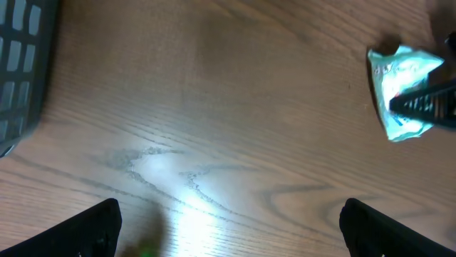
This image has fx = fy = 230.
[request] Tell me if the packet near (401, 70) is further right than the fingers. Reply YES or NO.
[reply] YES
[request] Teleop check — nudging the hand 400 millimeters forward, would it still be short of the packet near (401, 70)? Reply YES or NO.
[reply] NO
[request] From the hand camera, give the packet near (401, 70)'s vertical offset from the gripper centerline. I need it in millimeters. Tell me briefly.
[reply] 9 millimeters up in the wrist view.
